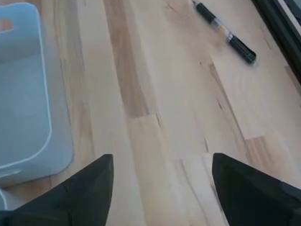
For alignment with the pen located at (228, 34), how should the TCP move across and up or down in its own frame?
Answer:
right by 11.5 centimeters, then up by 5.6 centimeters
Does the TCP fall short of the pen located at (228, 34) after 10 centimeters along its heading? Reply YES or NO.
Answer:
YES
